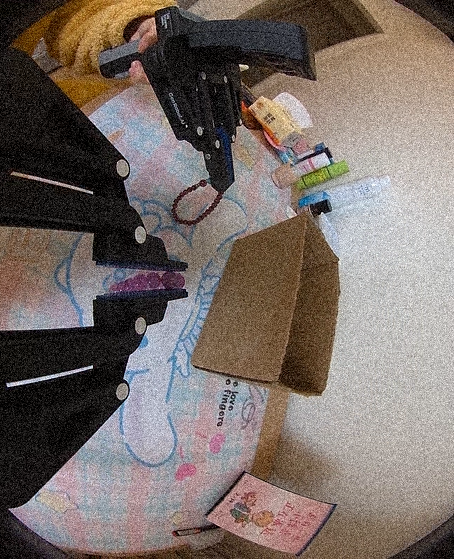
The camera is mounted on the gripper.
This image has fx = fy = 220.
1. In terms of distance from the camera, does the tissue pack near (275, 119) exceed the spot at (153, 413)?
Yes.
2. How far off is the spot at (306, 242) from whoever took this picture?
0.259m.
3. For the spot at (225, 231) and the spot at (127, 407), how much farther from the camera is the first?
0.132m.
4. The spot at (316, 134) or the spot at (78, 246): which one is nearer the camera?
The spot at (78, 246).
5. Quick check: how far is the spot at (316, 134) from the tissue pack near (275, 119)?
0.393m.
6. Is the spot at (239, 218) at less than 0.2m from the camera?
No.
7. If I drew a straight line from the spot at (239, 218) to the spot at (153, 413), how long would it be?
0.282m.
